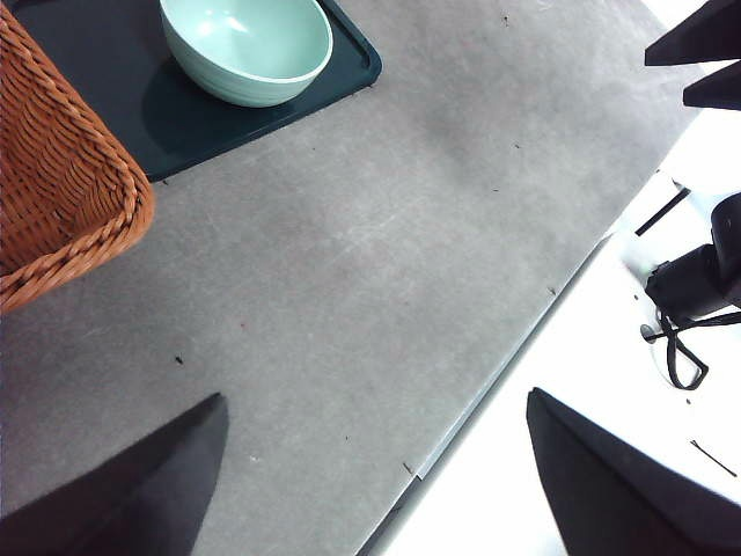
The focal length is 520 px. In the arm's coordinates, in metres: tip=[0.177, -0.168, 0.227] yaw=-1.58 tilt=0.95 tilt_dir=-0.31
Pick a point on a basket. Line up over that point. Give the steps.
Basket: at (75, 194)
Where the gripper would land: (239, 513)
Gap right in the image ≈ -0.115 m
Gap up in the image ≈ 0.152 m
Image right, in the arm's axes = (cos(yaw), sin(yaw)) = (cos(-1.58), sin(-1.58)) = (-0.009, -1.000)
Image up, in the arm's axes = (-sin(yaw), cos(yaw)) = (1.000, -0.009)
Move = gap right * image right + gap up * image up = -0.115 * (-0.009, -1.000) + 0.152 * (1.000, -0.009) = (0.153, 0.114) m
Target = tip + move = (0.177, -0.168) + (0.153, 0.114) = (0.330, -0.054) m
Distance to move = sqrt(0.153^2 + 0.114^2) = 0.191 m
Lined up already (within 0.02 m)? 0.191 >= 0.02, so no
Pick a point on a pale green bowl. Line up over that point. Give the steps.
Pale green bowl: at (252, 52)
Where the gripper would land: (239, 513)
Gap right in the image ≈ -0.036 m, ignoring height (the point only appears right of the landing spot because of the viewpoint)
Gap up in the image ≈ 0.336 m
Image right, in the arm's axes = (cos(yaw), sin(yaw)) = (cos(-1.58), sin(-1.58)) = (-0.009, -1.000)
Image up, in the arm's axes = (-sin(yaw), cos(yaw)) = (1.000, -0.009)
Move = gap right * image right + gap up * image up = -0.036 * (-0.009, -1.000) + 0.336 * (1.000, -0.009) = (0.336, 0.033) m
Target = tip + move = (0.177, -0.168) + (0.336, 0.033) = (0.513, -0.135) m
Distance to move = sqrt(0.336^2 + 0.033^2) = 0.338 m
Lined up already (within 0.02 m)? 0.338 >= 0.02, so no
